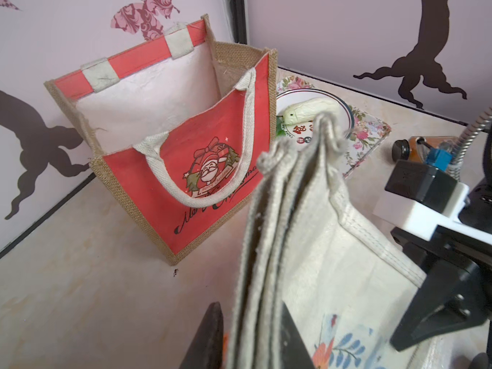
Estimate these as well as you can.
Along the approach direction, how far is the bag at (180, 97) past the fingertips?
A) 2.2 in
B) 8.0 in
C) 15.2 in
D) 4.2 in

C

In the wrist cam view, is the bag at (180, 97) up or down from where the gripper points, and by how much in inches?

0.6 in up

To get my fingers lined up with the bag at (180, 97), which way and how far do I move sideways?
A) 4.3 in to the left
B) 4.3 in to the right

A

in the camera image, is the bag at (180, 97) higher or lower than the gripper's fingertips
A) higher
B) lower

A

